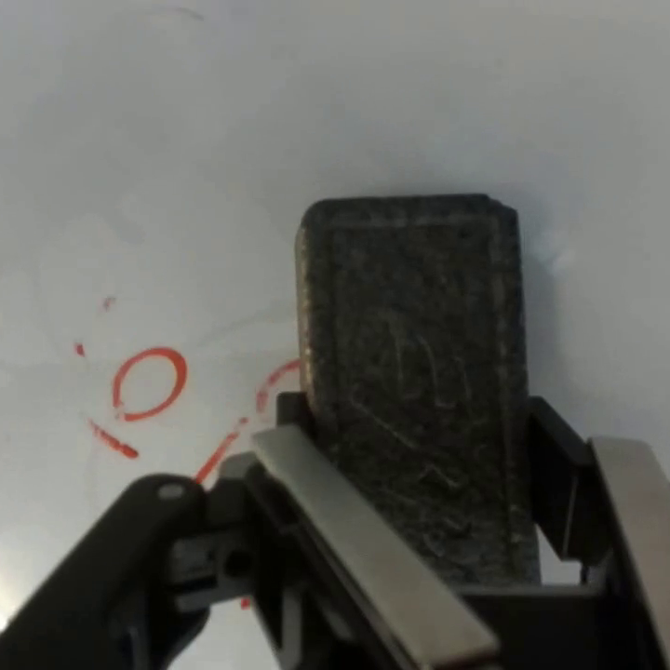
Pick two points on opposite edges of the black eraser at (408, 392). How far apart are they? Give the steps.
Physical size ≈ 4.8 cm
Endpoints: (308, 398), (526, 385)
Size in the image = sqrt((526 - 308)^2 + (398 - 385)^2) = 218 px
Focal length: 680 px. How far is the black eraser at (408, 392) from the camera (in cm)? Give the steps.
Depth = focal length * physical size / size in the image = 680 * 4.8 / 218 = 15.0 cm
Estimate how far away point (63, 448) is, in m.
0.186
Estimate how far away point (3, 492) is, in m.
0.188
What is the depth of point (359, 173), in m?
0.181
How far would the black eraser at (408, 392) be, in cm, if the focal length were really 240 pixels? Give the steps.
Depth = focal length * physical size / size in the image = 240 * 4.8 / 218 = 5.3 cm
